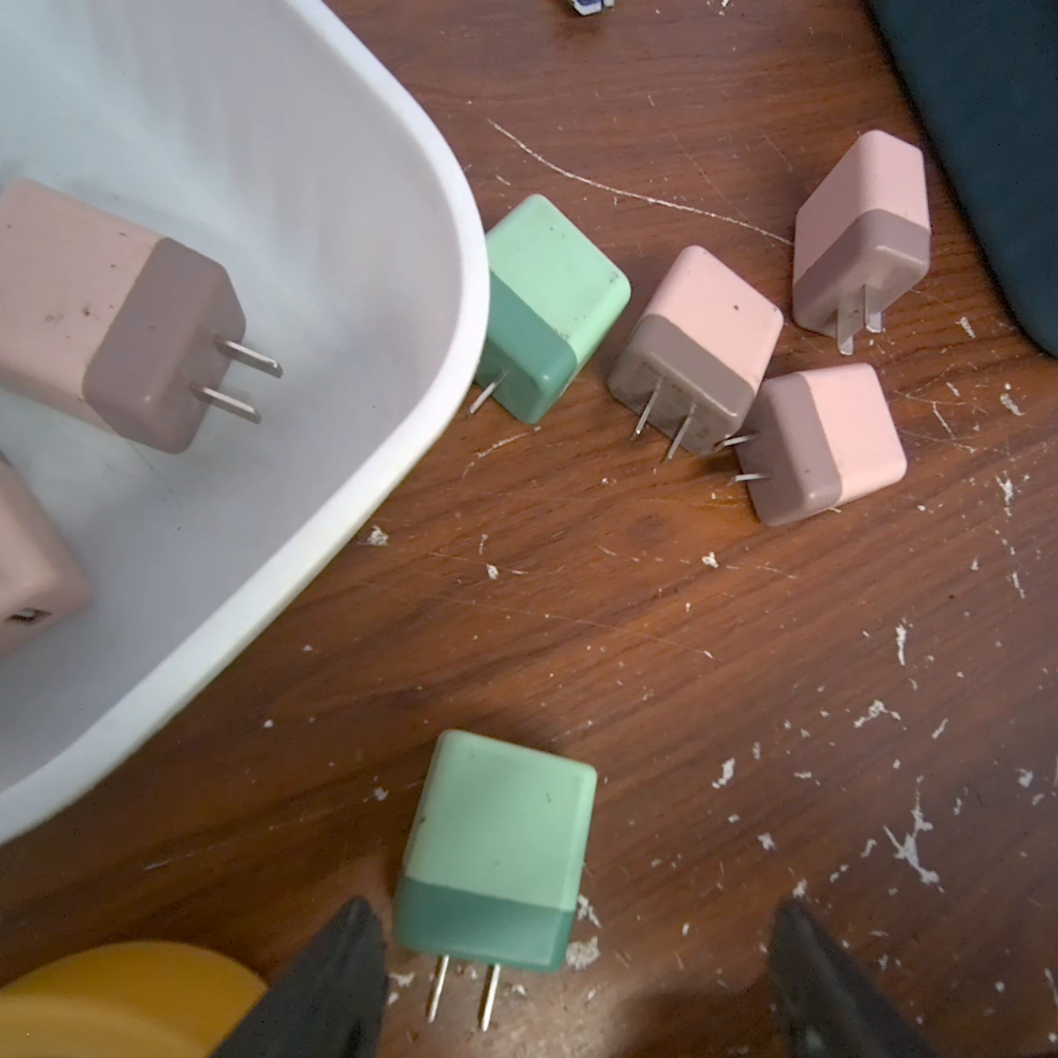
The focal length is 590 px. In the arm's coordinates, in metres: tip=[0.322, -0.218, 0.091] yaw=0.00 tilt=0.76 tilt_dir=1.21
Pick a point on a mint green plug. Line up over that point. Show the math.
Mint green plug: pixel (498, 852)
Spot straight below the gripper: (505, 856)
Error right in the picture ≈ -0.001 m
Error up in the picture ≈ 0.001 m
Picture right, in the arm's axes = (cos(yaw), sin(yaw)) = (cos(0.00), sin(0.00)) = (1.000, 0.000)
Picture up, in the arm's axes = (-sin(yaw), cos(yaw)) = (0.000, 1.000)
Move = error right · picture right + error up · picture up = -0.001 · (1.000, 0.000) + 0.001 · (0.000, 1.000) = (-0.001, 0.001) m
Target = tip + move = (0.322, -0.218) + (-0.001, 0.001) = (0.321, -0.217) m
Length of the move = √((-0.001)² + 0.001²) = 0.001 m
Lined up to begin with (within 0.02 m)? 0.001 < 0.02, so yes
